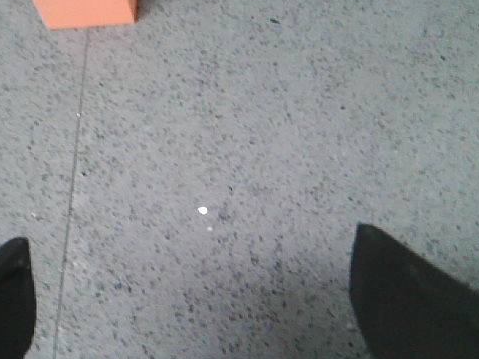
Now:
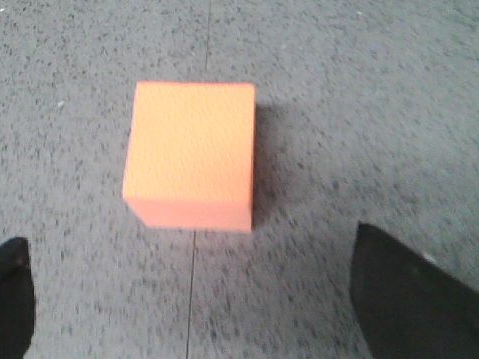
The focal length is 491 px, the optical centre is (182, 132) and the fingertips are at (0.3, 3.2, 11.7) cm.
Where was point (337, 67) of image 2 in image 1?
out of view
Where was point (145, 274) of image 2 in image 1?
[46, 61]
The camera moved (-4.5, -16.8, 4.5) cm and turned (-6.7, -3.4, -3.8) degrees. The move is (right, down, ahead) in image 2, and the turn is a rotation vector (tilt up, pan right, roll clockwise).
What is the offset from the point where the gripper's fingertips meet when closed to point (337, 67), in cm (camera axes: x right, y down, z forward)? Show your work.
Match in image 1: out of view, so can't triangulate
Depth by eye ≈ 30.9 cm
Right of the camera = (x - centre x) × depth / focal length = (337 - 182) × 30.9 / 491 = 9.8 cm
Down from the camera = (y - centre y) × depth / focal length = (67 - 132) × 30.9 / 491 = -4.1 cm
Offset = (right, down, depth) - fingertips = (9.8, -4.1, 30.9) - (0.3, 3.2, 11.7) = (9.5, -7.3, 19.2) cm
Between the fingers? no
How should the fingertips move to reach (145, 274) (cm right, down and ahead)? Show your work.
Match in image 1: (46, 61)
Lens distortion: small
Without the rotation = (46, 61) rotated by (6.7, 3.4, 3.8) degrees = (81, -5)
Shift in y = -5 - 274 = -279 px
Pixels from centre = -5 - 132 = -137 px
Depth = (focal length × move down - pixels from centre × move ahead) / shift = (491 × (-16.8) - (-137) × 4.5) / (-279) = (-8248.8 - (-616.5)) / (-279) = -7632.3 / (-279) = 27.4 cm
Right of the camera = (x - centre x) × depth / focal length = (145 - 182) × 27.4 / 491 = -2.1 cm
Down from the camera = (y - centre y) × depth / focal length = (274 - 132) × 27.4 / 491 = 7.9 cm
Offset = (right, down, depth) - fingertips = (-2.1, 7.9, 27.4) - (0.3, 3.2, 11.7) = (-2.4, 4.7, 15.7) cm
Between the fingers? no
